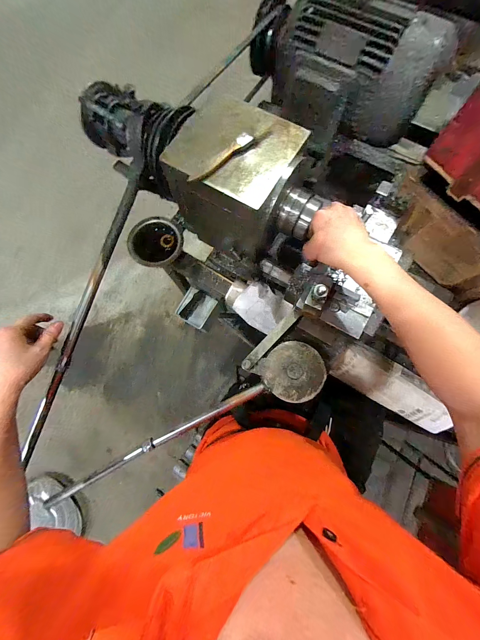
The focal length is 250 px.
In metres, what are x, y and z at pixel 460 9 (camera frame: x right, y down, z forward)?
(0.630, -0.888, 0.698)

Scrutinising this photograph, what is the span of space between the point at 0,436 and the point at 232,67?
37.93 inches

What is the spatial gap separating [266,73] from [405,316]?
661mm

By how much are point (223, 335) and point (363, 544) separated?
3.712 ft

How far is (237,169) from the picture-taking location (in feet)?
1.17

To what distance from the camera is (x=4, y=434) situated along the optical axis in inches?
12.45

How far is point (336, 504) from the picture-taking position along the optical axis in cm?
24.0

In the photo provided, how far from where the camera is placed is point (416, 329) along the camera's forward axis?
273 millimetres

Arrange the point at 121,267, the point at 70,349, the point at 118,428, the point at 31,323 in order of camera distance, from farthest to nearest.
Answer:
the point at 121,267
the point at 118,428
the point at 70,349
the point at 31,323

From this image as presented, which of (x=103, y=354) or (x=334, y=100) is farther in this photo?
(x=103, y=354)

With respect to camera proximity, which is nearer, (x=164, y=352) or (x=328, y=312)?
(x=328, y=312)

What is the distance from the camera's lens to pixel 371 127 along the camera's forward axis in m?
0.51

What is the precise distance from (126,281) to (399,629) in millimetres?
1571

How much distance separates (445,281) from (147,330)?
4.231 feet

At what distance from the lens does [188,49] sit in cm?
155.2

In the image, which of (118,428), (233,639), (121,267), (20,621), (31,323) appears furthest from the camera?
(121,267)

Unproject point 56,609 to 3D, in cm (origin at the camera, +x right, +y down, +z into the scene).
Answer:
(-12.9, 20.4, 17.6)

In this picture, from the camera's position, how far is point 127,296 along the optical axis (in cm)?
143.6

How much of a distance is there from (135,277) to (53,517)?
121.7 cm

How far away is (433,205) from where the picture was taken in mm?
502

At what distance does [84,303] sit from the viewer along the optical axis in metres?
0.42

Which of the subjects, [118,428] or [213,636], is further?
[118,428]

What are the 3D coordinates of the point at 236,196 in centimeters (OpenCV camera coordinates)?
(-0.5, -17.4, 34.9)
